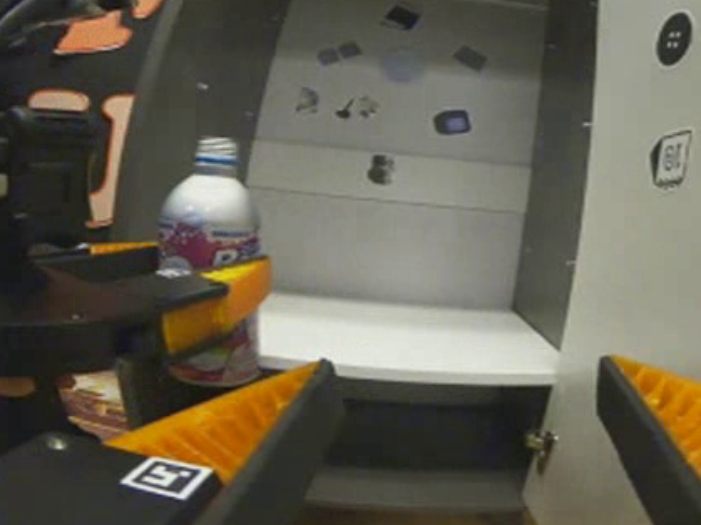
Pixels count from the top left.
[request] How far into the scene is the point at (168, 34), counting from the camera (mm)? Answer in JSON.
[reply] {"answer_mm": 385}
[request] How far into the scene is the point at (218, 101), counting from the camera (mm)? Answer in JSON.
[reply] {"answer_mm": 540}
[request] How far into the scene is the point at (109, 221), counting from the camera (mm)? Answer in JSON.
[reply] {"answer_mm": 897}
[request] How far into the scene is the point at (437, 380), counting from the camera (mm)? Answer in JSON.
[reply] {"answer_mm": 456}
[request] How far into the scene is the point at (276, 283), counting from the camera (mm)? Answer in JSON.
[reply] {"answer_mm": 736}
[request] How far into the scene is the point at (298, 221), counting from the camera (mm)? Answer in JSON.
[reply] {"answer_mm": 720}
